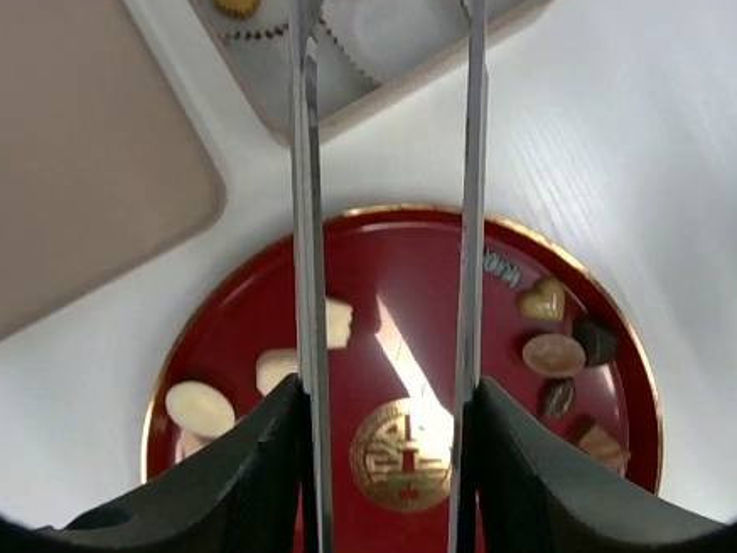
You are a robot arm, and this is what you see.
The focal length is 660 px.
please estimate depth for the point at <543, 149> 15.5 in.
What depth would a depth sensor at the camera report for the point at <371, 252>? 15.2 in.
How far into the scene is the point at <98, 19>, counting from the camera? 14.7 in.
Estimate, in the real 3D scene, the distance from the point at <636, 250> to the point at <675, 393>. 3.8 in.
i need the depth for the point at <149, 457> 14.4 in.
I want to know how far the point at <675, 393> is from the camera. 16.0 in.
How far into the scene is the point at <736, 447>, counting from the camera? 16.2 in.
